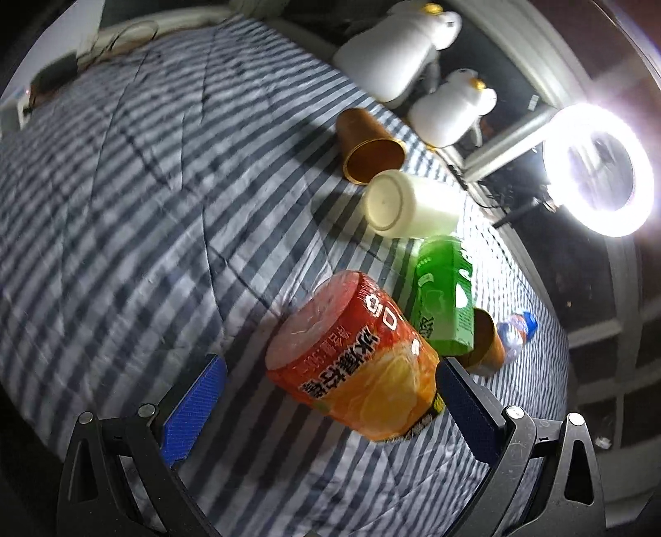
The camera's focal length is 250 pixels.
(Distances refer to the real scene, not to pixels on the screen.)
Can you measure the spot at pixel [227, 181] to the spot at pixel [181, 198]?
Best guess: 4.4 centimetres.
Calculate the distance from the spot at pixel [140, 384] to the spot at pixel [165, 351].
3.0 centimetres
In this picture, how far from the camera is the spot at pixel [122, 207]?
Roughly 14.0 centimetres from the viewpoint.
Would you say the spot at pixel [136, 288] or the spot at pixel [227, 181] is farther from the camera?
The more distant is the spot at pixel [227, 181].
